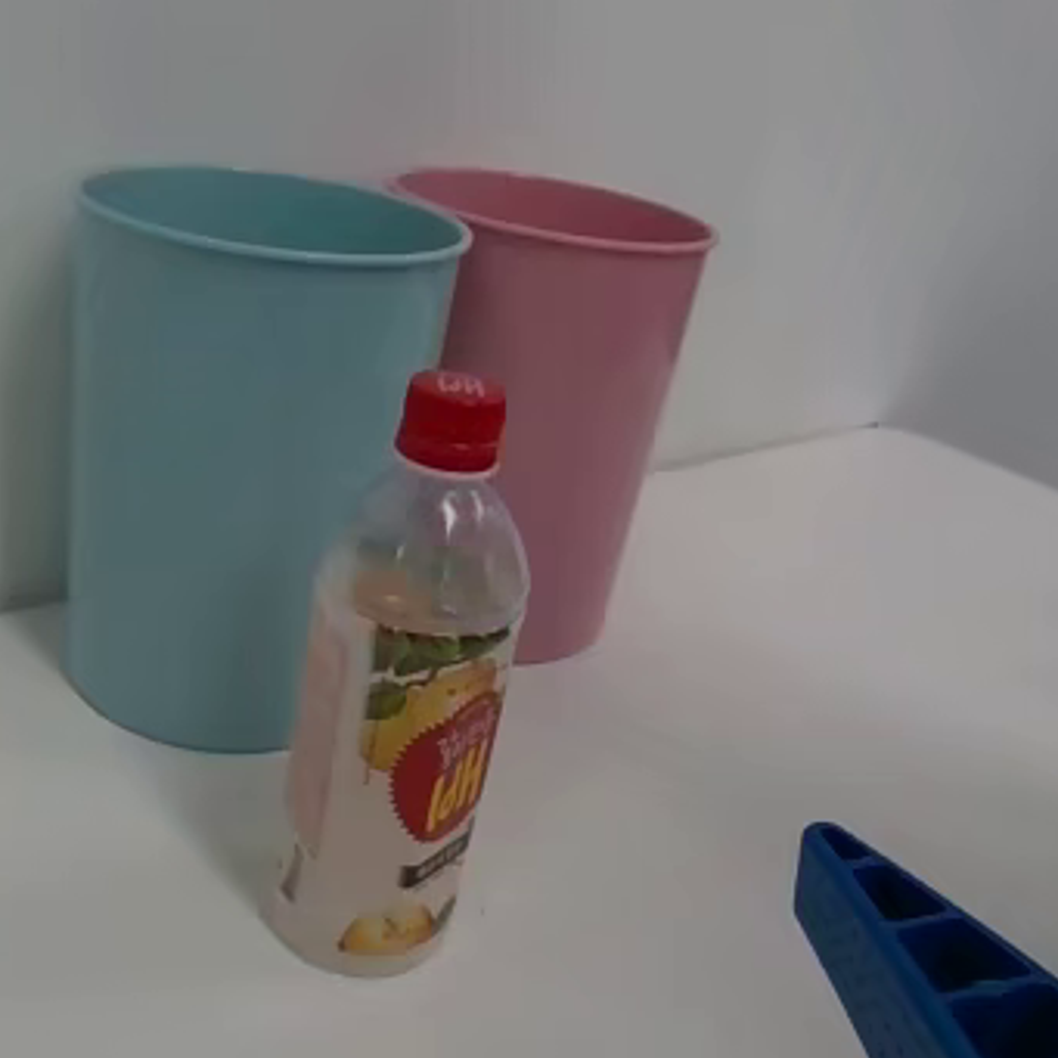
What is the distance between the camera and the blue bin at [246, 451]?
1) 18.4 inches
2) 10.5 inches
1) 18.4 inches
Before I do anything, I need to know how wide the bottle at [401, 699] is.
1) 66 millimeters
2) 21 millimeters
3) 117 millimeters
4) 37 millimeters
1) 66 millimeters
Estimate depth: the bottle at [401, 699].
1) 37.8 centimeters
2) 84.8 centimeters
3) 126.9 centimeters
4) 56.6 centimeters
1) 37.8 centimeters
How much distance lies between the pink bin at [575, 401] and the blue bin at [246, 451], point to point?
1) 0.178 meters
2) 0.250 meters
1) 0.178 meters
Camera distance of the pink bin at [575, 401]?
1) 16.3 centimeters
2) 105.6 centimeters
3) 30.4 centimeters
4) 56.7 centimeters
4) 56.7 centimeters
